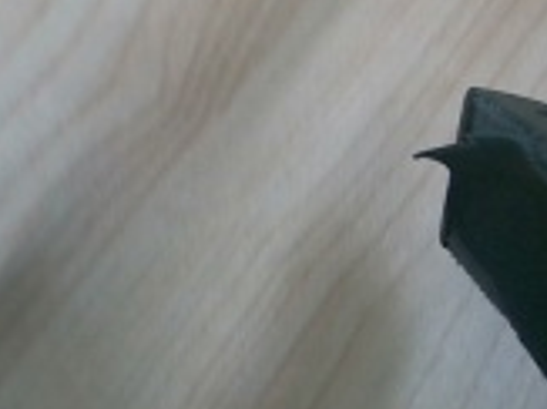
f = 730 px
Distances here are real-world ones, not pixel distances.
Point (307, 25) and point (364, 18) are 1.1 centimeters apart.
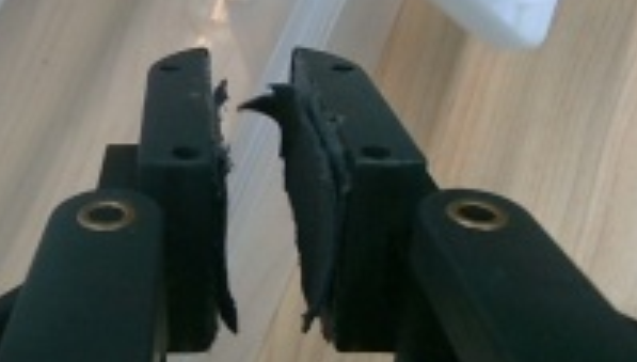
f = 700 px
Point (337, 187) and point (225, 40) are 17.1 centimeters apart.
